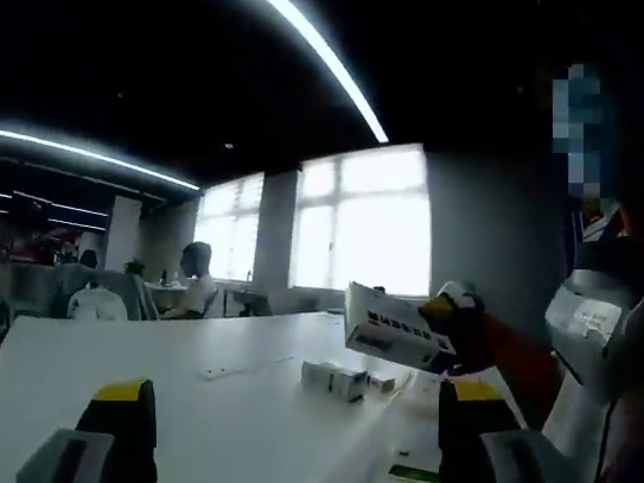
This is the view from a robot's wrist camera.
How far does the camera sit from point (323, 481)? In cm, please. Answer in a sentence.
From where the picture was taken, point (323, 481) is about 16.8 centimetres away.
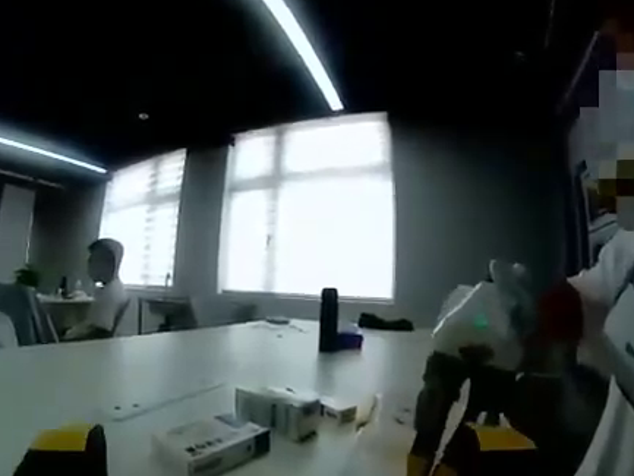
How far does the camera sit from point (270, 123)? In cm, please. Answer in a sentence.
From where the picture was taken, point (270, 123) is about 317.8 centimetres away.
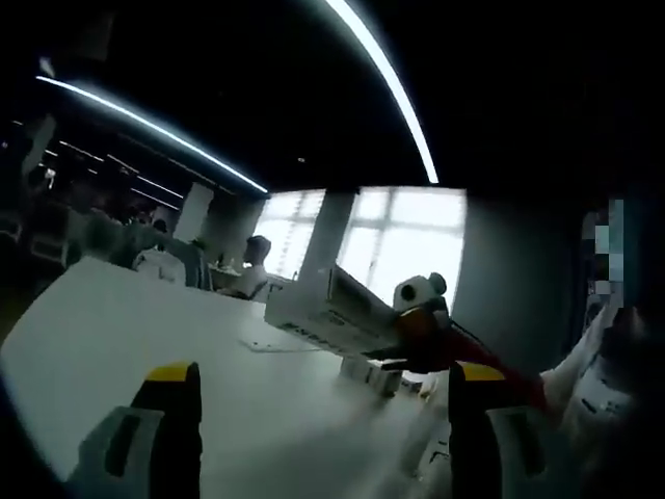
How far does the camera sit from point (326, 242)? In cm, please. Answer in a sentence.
From where the picture was taken, point (326, 242) is about 347.5 centimetres away.
